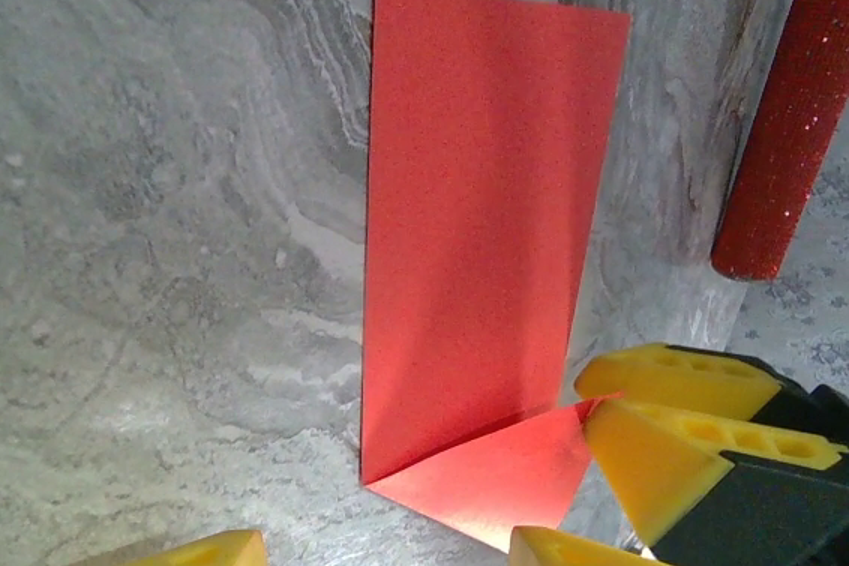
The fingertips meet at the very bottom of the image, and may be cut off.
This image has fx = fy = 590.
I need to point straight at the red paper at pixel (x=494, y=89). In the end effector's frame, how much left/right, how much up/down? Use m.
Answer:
Right by 0.023 m / up by 0.066 m.
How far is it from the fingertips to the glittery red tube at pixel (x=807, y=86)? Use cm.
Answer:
35.1 cm.
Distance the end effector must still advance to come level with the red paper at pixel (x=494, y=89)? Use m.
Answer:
0.069 m.
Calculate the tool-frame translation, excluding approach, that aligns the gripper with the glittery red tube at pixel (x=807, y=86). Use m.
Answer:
Right by 0.222 m / up by 0.060 m.
